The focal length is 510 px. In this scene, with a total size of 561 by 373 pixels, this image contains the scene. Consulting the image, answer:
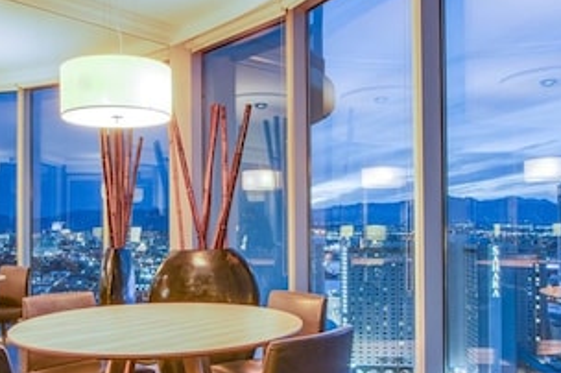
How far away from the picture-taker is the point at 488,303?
2.51m

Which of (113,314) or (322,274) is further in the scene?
(322,274)

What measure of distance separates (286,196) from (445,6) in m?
1.49

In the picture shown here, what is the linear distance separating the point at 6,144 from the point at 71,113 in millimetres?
1927

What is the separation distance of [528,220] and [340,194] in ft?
3.98

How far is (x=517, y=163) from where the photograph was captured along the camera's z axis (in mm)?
2380

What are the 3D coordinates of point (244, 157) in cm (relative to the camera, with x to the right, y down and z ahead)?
(-29, -20, 386)

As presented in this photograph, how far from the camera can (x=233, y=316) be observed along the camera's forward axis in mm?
2362

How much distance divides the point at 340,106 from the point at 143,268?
204 cm

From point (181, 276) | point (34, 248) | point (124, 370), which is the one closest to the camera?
point (124, 370)

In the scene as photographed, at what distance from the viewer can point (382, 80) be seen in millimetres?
3090

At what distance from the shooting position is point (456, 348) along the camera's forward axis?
2639mm

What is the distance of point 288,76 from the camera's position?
11.8 feet

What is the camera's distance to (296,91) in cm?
355

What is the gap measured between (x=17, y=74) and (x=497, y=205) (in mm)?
3579

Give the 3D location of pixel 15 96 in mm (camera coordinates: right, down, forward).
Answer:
(-2136, -709, 3992)

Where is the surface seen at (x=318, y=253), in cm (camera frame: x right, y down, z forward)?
(24, 46, 345)

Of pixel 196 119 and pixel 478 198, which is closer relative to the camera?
pixel 478 198

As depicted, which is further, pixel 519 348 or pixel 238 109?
pixel 238 109

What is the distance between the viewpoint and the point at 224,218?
3.42 m

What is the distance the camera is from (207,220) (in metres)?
3.58

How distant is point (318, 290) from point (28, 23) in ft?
9.14

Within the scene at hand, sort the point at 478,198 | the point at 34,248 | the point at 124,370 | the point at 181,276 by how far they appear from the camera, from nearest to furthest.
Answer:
the point at 124,370, the point at 478,198, the point at 181,276, the point at 34,248
